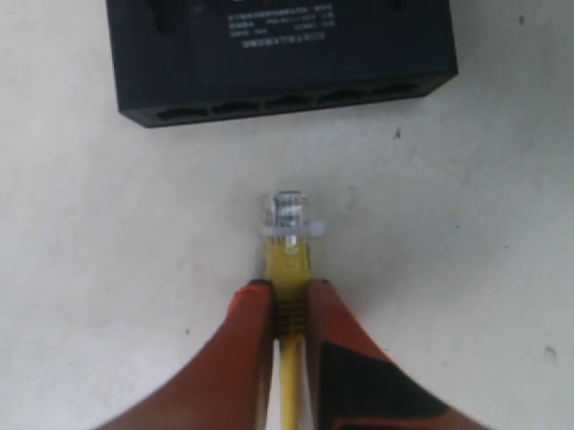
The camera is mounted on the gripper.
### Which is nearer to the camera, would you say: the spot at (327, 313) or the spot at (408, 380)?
spot at (408, 380)

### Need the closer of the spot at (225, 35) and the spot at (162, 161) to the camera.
spot at (225, 35)

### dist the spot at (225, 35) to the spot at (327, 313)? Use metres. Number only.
0.067

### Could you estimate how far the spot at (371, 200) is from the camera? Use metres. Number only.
0.127

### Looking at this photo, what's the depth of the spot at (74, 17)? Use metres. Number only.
0.127

